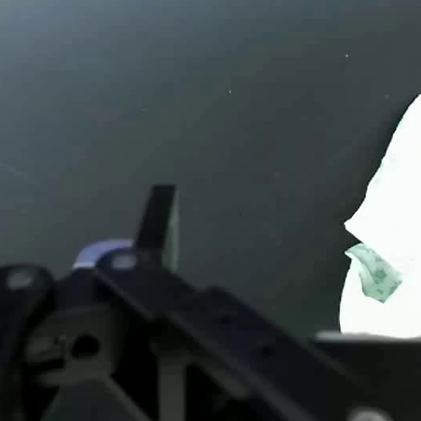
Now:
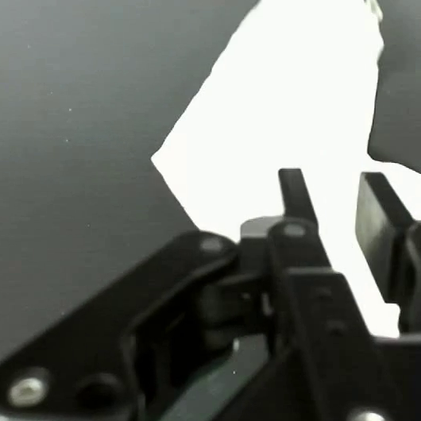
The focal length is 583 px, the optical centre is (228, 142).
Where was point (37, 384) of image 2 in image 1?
on the gripper
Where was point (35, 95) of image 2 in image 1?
[120, 109]
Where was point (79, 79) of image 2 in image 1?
[142, 92]
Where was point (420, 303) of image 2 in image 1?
on the gripper
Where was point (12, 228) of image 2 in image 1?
[129, 191]
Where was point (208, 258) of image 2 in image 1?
on the gripper
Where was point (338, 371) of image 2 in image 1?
on the gripper
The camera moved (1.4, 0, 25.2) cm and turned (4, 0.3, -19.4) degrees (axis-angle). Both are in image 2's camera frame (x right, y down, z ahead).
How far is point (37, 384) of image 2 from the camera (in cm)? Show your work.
Same point in image 1: it moves with the camera, so can't triangulate
Estimated depth ≈ 8.2 cm
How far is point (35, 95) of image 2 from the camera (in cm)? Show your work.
Same point in image 1: (120, 109)
Lens distortion: small
Without the rotation = (120, 109) rotated by (-4, -0.3, 19.4) degrees = (128, 115)
Parallax in x = 128 - 35 = 93 px
Pixels from centre = 128 - 228 = -100 px
Depth = (focal length * move right - pixels from centre * move ahead) / parallax = (583 * 1.4 - (-100) * 25.2) / 93 = (816.2 - (-2520)) / 93 = 3336.2 / 93 = 35.9 cm
